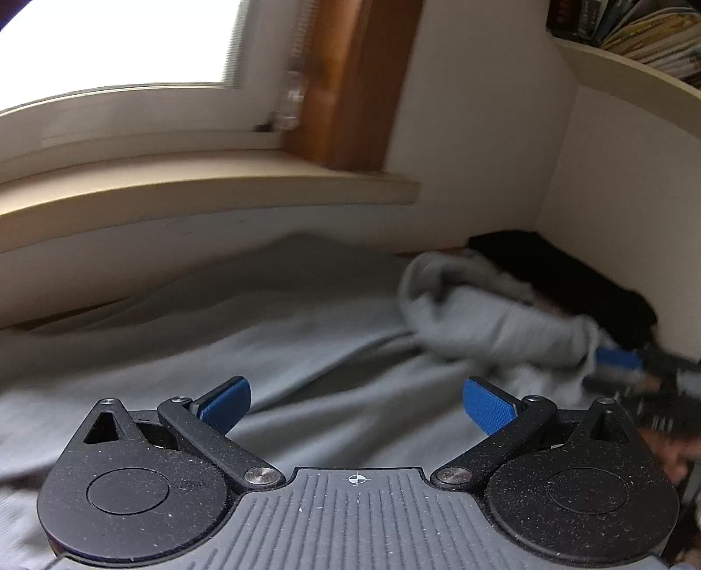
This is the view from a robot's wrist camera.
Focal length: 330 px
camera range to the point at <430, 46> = 0.292 meters.
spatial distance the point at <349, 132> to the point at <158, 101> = 0.213 meters.
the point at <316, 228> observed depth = 0.352 meters.
